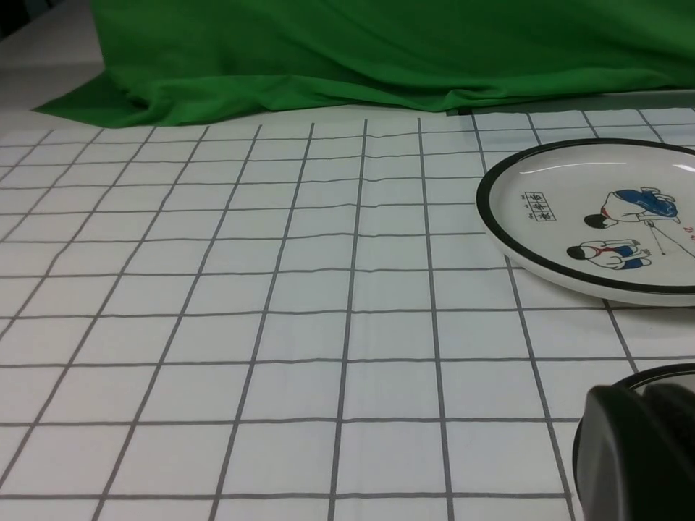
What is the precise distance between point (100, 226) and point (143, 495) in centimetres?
23.7

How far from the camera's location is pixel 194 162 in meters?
0.534

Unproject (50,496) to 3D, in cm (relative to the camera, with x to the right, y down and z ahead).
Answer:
(-12.3, 9.8, 27.8)

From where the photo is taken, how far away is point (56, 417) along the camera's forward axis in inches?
12.40

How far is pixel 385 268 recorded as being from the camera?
39.5cm

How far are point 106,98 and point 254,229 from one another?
303 millimetres

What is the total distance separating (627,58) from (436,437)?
0.464 m

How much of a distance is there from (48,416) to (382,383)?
158mm

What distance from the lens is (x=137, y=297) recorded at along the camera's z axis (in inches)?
15.31

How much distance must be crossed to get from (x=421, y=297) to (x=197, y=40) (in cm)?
37.1

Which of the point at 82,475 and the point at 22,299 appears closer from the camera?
the point at 82,475

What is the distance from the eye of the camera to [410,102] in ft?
1.973

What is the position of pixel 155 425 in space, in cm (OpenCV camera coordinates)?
(-8.8, 7.6, 30.6)

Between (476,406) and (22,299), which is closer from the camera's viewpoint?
(476,406)

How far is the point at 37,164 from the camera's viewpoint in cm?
54.9

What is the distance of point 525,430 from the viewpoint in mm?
286

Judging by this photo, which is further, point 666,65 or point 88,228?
point 666,65

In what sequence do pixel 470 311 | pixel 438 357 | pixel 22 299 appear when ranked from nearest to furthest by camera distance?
pixel 438 357
pixel 470 311
pixel 22 299

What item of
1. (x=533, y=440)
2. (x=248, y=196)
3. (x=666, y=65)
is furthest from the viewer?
(x=666, y=65)

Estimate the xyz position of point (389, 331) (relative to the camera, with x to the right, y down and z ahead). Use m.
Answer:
(0.023, 0.038, 0.348)

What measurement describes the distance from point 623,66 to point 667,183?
0.203 m

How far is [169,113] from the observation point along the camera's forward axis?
60.0 centimetres

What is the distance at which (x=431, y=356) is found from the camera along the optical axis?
0.329m
